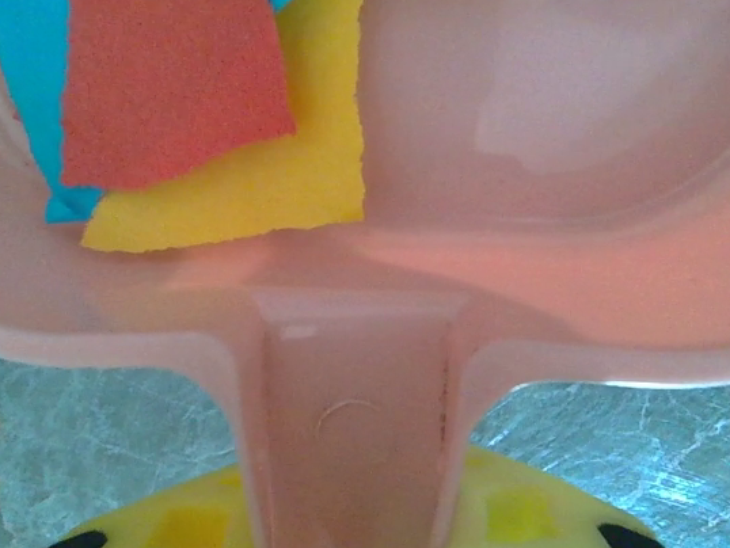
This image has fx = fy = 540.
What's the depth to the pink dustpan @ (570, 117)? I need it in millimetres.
approximately 82 mm

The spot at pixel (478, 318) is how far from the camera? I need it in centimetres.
approximately 6.2 cm

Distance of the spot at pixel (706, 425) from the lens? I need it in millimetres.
approximately 125 mm

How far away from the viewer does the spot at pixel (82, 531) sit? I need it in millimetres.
approximately 63 mm

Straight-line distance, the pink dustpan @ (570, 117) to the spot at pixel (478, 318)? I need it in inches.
approximately 1.6 in

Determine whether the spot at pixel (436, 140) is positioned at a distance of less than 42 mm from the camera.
no

